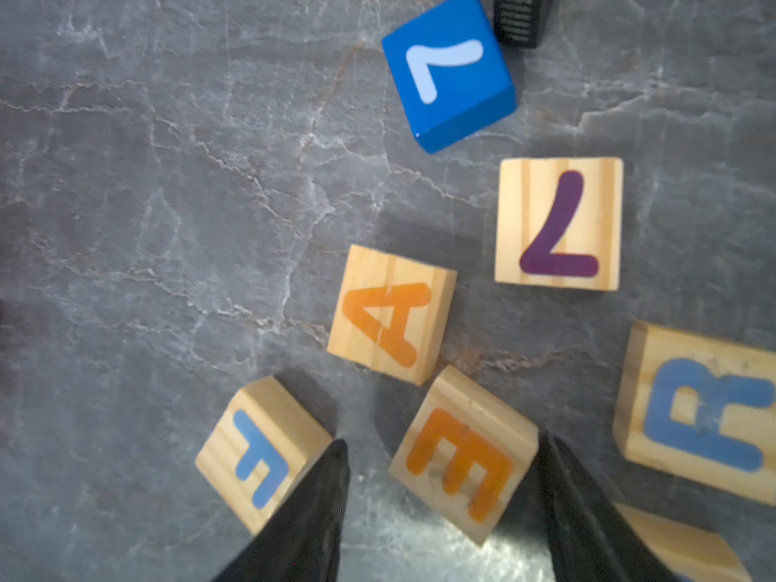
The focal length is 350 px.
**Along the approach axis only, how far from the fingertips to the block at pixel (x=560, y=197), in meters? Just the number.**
0.021

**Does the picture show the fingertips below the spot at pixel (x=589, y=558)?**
no

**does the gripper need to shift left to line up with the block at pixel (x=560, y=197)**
no

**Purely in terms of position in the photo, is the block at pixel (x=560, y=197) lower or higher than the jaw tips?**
higher

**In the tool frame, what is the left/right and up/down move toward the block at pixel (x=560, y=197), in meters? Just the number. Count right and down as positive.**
0.028, -0.063

